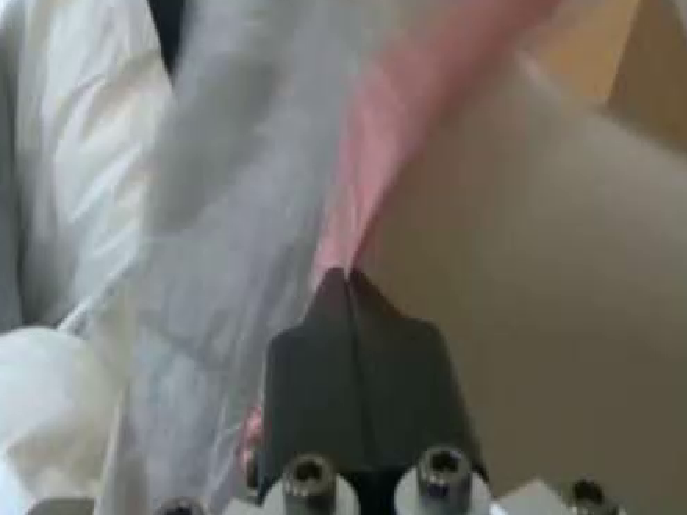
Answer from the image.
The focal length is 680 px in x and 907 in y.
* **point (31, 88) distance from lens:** 31.8 in
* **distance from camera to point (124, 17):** 32.6 in
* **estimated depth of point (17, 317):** 28.7 in
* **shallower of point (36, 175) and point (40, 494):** point (40, 494)
